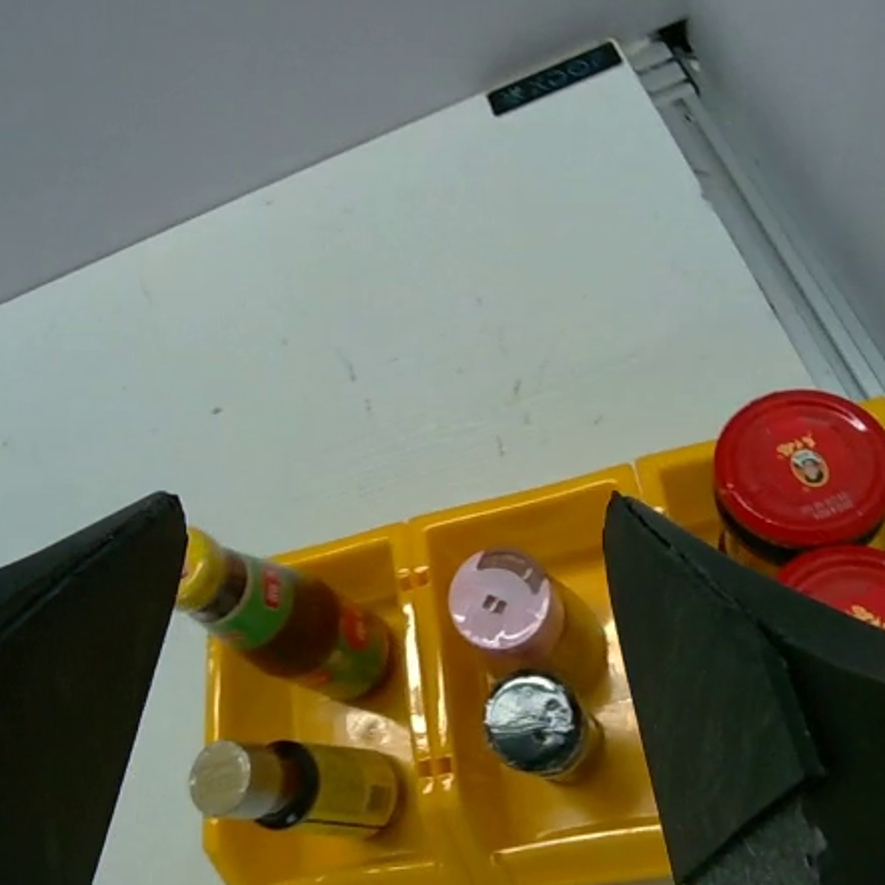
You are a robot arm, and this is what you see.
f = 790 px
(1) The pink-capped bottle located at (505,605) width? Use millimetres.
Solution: 47 mm or so.
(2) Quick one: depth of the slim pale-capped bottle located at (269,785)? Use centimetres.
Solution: That's 31.3 cm.
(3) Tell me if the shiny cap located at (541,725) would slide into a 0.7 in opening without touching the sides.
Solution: No
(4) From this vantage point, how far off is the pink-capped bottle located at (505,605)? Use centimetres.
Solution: Roughly 34.3 cm.
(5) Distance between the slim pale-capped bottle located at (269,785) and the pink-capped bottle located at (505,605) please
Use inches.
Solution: Roughly 4.8 in in a straight line.
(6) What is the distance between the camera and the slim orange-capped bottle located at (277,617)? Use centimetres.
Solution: It's roughly 35.2 cm from the lens.
